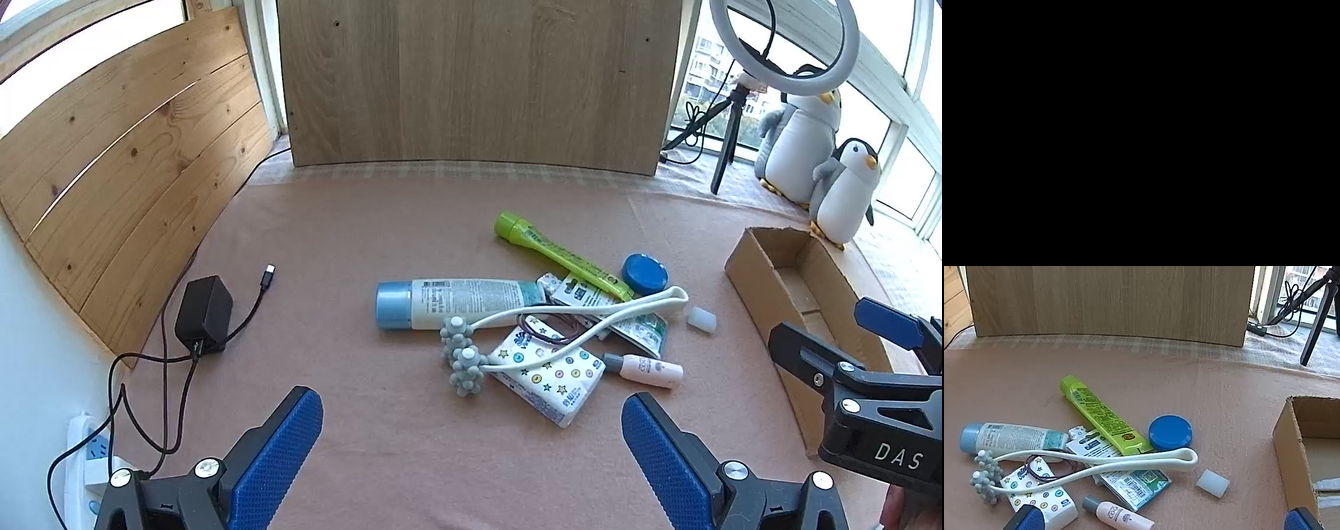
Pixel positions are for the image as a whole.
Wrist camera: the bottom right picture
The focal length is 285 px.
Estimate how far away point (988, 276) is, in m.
0.417
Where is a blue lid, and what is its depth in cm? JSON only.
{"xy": [1169, 431], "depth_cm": 31.9}
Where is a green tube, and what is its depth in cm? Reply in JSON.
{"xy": [1101, 409], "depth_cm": 34.0}
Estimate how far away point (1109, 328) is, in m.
0.471
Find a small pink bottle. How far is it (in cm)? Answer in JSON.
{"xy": [1123, 517], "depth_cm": 24.3}
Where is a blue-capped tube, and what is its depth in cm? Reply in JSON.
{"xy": [1011, 437], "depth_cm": 29.1}
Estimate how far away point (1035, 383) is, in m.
0.392
